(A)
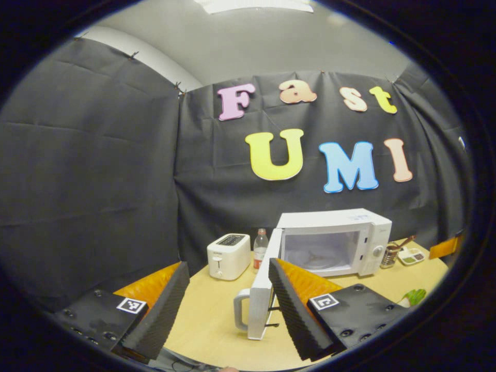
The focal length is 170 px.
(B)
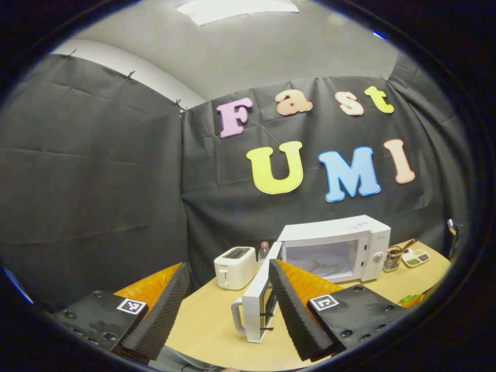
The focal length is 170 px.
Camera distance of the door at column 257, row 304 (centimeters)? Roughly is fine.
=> 22 cm
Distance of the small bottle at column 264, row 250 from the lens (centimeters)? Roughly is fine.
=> 68 cm
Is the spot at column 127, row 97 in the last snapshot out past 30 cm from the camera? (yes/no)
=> yes
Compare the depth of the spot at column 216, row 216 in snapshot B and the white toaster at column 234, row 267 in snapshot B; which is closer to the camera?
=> the white toaster at column 234, row 267 in snapshot B
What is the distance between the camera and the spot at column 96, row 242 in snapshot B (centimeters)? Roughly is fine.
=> 47 cm
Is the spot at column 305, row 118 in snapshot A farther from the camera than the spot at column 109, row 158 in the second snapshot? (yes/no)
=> yes
